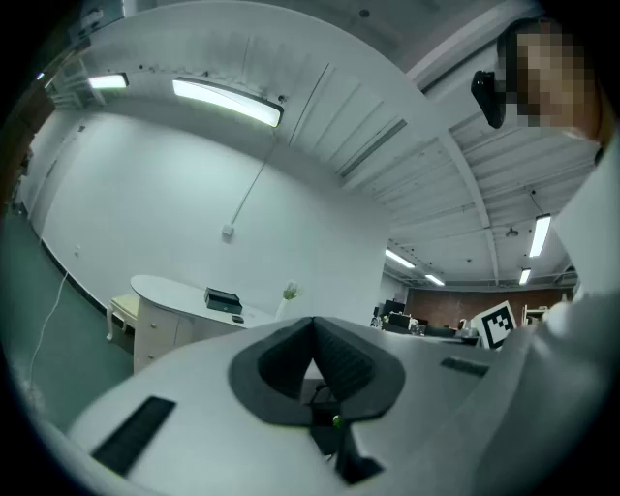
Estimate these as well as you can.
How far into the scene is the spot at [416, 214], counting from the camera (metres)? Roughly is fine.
2.1 metres
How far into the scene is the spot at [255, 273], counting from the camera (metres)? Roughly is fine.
1.3 metres
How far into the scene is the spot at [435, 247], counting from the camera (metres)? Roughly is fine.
2.7 metres
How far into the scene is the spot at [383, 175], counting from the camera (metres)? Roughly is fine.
1.7 metres
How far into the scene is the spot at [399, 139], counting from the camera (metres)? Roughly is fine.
1.0 metres
